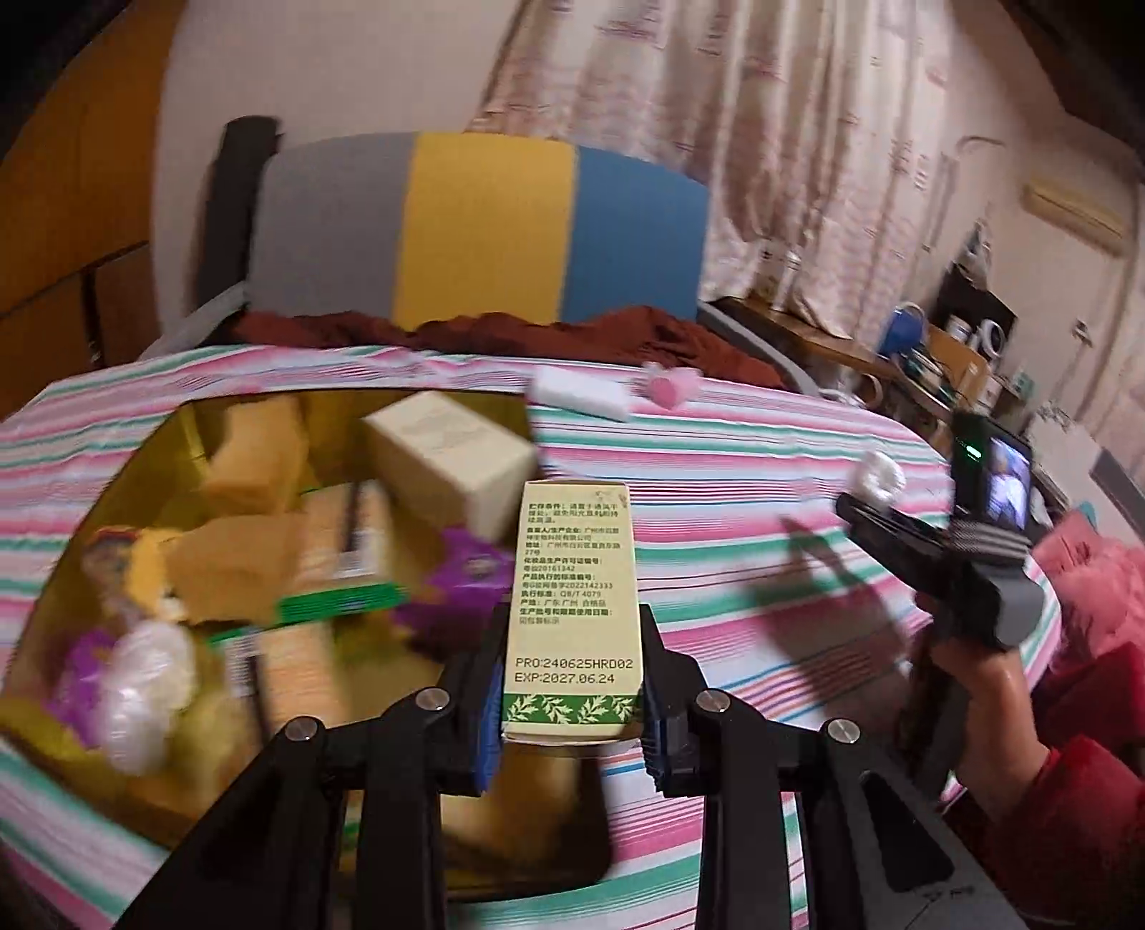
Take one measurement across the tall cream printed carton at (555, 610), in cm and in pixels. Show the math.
Physical size ≈ 3.0 cm
Endpoints: (510, 607), (639, 618)
Size in pixels = √((639 - 510)² + (618 - 607)²) = 129 px
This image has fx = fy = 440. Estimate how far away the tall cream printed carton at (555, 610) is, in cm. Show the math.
Depth = focal length · physical size / size in pixels = 440 · 3.0 / 129 = 10.2 cm
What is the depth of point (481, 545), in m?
0.211
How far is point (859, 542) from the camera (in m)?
0.217
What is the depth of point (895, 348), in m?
1.520
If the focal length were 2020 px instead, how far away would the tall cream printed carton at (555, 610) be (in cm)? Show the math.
Depth = focal length · physical size / size in pixels = 2020 · 3.0 / 129 = 47.0 cm
